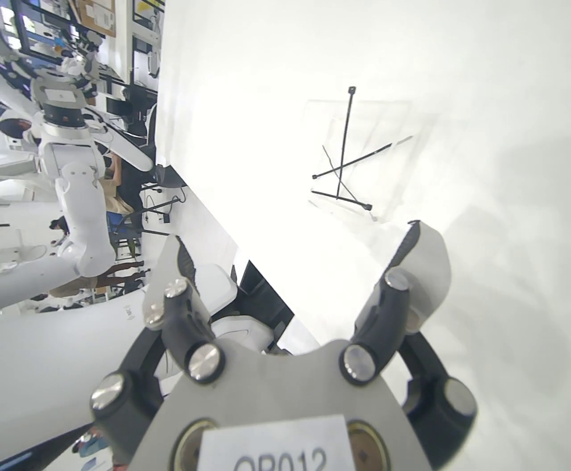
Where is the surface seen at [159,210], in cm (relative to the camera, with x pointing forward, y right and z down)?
(306.6, -199.0, -24.0)

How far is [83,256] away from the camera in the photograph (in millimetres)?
575

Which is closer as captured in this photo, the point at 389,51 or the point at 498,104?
the point at 498,104

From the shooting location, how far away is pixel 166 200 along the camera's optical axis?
9.340ft

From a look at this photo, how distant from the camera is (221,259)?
192.4 centimetres

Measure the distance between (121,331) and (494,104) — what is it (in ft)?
1.97

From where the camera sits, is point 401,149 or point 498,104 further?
point 401,149

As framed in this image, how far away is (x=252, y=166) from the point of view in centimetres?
31.1

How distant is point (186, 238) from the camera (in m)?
2.50

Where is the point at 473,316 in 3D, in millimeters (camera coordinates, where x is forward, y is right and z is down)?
(144, 133, 65)

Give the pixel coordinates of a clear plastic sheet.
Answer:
(383, 125)

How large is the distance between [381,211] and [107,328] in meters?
0.53

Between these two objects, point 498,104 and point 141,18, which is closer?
point 498,104

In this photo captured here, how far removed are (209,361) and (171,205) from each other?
315.6 cm

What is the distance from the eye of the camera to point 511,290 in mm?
130

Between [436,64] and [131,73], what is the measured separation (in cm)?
173.2

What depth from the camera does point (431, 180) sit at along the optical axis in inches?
6.23

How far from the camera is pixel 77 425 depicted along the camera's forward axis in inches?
12.67
